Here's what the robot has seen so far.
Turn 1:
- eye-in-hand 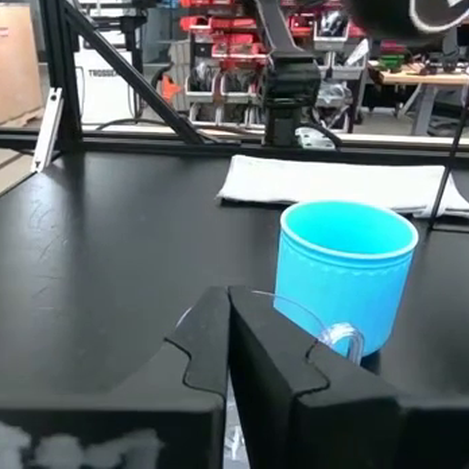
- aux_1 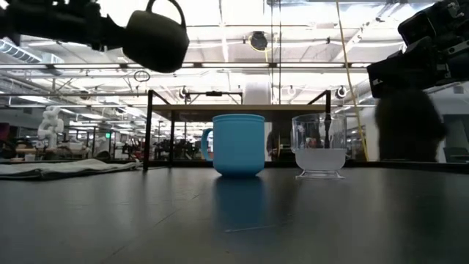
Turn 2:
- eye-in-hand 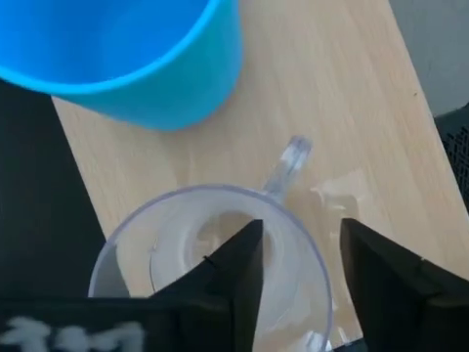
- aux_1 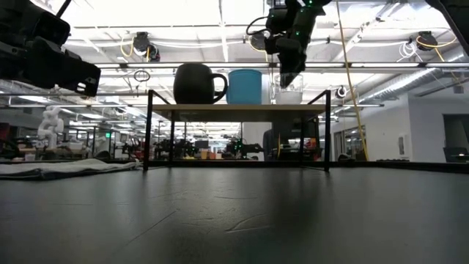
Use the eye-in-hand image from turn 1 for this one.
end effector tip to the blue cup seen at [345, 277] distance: 18 cm
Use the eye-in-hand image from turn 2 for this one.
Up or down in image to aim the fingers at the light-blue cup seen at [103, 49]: up
